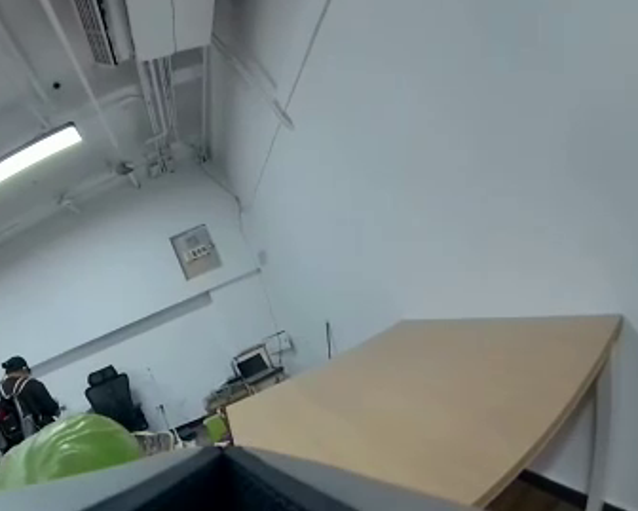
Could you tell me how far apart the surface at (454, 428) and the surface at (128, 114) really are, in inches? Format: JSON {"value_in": 123.3}
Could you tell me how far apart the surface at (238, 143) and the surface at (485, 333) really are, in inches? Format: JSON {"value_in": 94.4}
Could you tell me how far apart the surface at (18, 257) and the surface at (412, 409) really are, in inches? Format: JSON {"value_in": 156.0}
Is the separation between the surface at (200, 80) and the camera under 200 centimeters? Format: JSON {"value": false}
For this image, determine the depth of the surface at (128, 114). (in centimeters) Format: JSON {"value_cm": 224.0}
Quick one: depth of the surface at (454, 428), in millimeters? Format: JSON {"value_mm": 536}
